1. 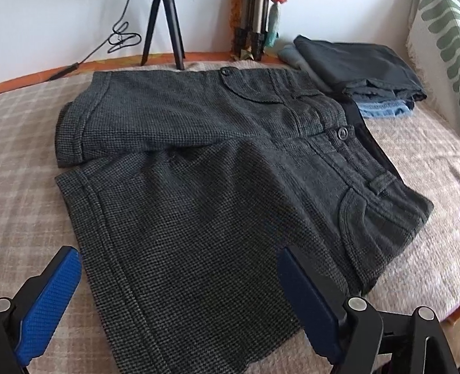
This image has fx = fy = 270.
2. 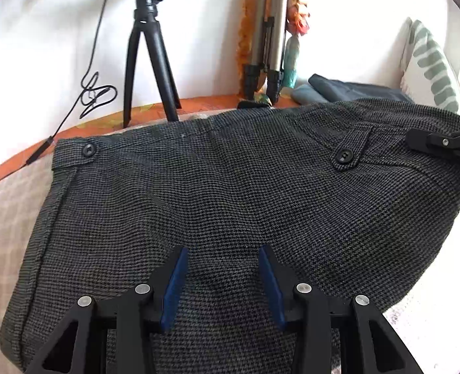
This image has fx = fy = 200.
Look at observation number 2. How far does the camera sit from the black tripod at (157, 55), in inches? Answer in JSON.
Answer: {"answer_in": 8}
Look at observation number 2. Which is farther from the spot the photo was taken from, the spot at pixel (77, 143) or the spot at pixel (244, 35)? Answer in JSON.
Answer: {"answer": "spot at pixel (244, 35)"}
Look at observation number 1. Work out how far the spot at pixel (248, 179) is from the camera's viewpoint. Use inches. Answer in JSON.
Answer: {"answer_in": 11}
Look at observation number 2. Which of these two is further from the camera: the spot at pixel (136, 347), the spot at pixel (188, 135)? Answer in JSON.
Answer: {"answer": "spot at pixel (188, 135)"}
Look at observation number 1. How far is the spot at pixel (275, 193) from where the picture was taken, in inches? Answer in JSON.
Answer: {"answer_in": 10}
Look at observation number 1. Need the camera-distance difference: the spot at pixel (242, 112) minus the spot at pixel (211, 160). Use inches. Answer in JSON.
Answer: {"answer_in": 2}
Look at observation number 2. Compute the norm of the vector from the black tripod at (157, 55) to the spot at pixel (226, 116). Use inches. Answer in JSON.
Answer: {"answer_in": 5}
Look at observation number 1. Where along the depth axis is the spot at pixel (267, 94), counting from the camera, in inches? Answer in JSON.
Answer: {"answer_in": 16}
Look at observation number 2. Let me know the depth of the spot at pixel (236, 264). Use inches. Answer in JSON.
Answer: {"answer_in": 5}
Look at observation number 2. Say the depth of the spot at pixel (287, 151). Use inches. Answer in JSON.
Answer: {"answer_in": 7}
